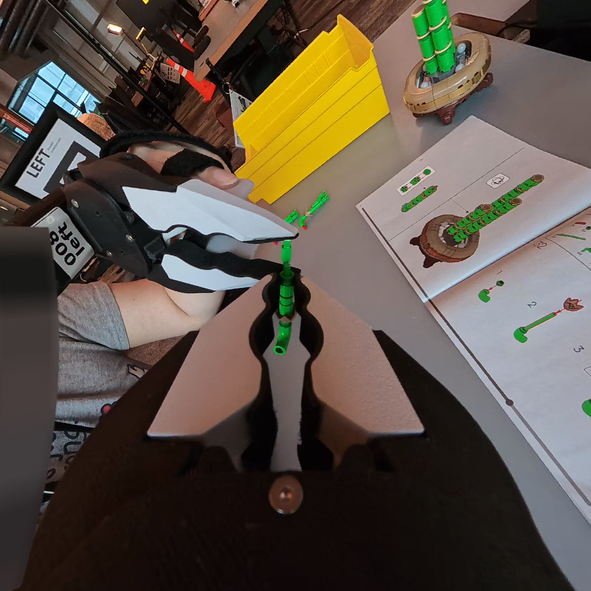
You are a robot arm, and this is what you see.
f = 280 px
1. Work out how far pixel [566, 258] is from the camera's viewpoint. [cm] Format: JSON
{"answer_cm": 23.5}
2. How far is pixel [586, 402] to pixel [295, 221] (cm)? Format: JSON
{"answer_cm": 42.1}
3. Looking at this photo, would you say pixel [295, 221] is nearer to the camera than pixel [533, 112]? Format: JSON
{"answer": false}
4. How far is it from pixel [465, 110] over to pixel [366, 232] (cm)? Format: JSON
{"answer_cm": 20.3}
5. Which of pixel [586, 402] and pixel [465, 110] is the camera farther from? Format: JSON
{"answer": "pixel [465, 110]"}
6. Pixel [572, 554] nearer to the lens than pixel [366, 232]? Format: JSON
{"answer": true}
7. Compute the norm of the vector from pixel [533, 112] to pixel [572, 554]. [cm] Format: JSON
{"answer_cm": 40.0}
